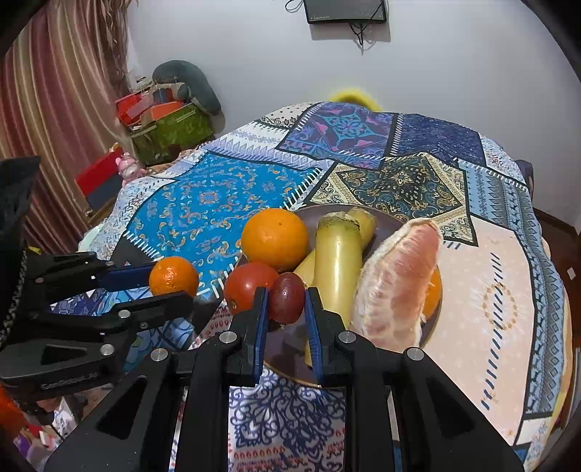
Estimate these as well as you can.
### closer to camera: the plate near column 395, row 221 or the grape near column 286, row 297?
Looks like the grape.

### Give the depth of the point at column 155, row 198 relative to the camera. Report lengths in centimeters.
30.9 centimeters or so.

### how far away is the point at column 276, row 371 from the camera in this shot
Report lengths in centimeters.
It's 14.3 centimeters away.

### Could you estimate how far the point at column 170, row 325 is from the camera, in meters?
Looks like 0.191 meters.

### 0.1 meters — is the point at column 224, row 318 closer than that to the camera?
No.

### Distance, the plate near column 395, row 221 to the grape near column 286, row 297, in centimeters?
roughly 16.8 centimeters

